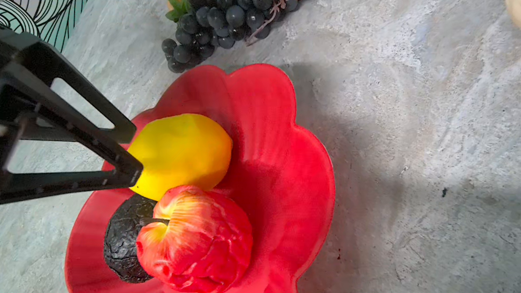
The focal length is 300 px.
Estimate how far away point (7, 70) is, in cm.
12.5
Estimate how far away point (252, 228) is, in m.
0.234
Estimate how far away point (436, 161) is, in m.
0.187
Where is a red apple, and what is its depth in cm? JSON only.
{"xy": [194, 247], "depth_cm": 17.7}
